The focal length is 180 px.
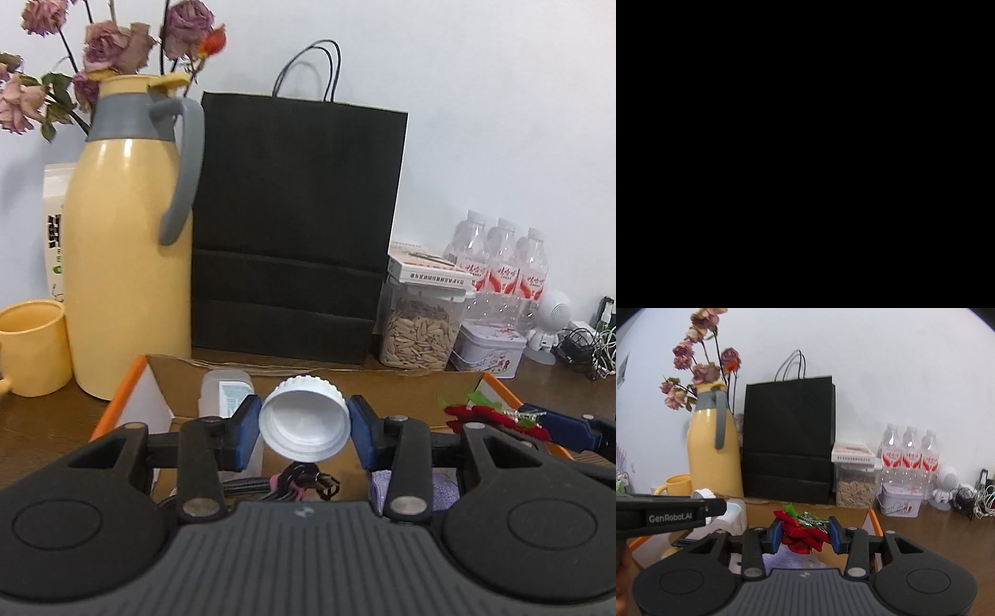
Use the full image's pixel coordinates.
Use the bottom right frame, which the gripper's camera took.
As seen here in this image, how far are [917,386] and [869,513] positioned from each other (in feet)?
1.394

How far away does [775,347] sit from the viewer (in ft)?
1.529

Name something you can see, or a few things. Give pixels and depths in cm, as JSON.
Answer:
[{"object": "red fabric flower", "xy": [801, 535], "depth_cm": 12.9}]

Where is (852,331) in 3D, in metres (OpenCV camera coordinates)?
(0.144, -0.463, 0.393)

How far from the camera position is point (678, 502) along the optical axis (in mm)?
93

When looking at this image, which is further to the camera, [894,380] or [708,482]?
[894,380]

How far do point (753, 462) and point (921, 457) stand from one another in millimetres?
484

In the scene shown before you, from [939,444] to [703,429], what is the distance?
2.150 feet

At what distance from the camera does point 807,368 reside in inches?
18.49

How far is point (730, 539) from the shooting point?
0.089 m

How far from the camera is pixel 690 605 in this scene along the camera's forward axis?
0.108 ft

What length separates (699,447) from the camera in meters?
0.340

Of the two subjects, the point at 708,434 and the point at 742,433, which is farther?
the point at 742,433

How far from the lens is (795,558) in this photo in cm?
20.5

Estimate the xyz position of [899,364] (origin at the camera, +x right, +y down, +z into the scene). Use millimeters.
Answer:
(281, -345, 393)

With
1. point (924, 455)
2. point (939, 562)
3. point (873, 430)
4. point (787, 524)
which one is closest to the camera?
point (939, 562)

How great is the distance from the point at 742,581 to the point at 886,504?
41.1 centimetres

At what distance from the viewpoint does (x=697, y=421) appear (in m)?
0.335
